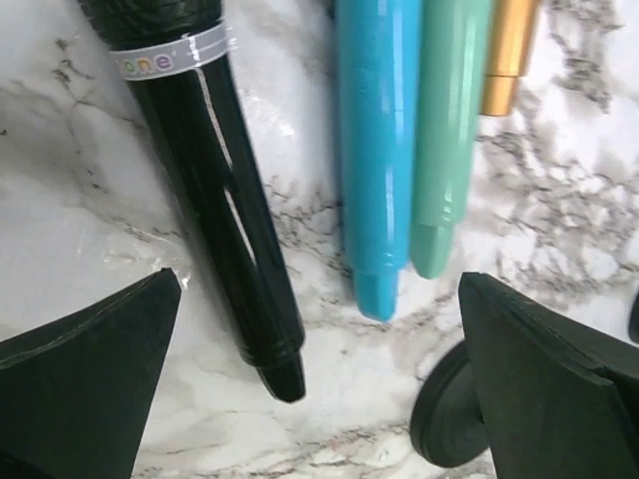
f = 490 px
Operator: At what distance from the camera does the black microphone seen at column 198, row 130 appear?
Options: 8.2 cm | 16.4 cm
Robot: 16.4 cm
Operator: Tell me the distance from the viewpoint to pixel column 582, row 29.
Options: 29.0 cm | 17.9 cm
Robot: 29.0 cm
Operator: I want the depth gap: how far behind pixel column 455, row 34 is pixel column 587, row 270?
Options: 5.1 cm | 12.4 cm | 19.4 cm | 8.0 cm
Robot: 19.4 cm
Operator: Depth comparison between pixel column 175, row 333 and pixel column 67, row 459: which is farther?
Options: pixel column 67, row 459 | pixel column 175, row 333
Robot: pixel column 175, row 333
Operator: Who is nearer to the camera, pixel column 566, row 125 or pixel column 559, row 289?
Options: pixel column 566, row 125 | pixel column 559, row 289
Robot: pixel column 566, row 125
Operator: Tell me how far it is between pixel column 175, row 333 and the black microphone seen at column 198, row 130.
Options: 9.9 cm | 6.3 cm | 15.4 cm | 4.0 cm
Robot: 9.9 cm
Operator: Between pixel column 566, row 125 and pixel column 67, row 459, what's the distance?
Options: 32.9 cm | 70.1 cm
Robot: 32.9 cm
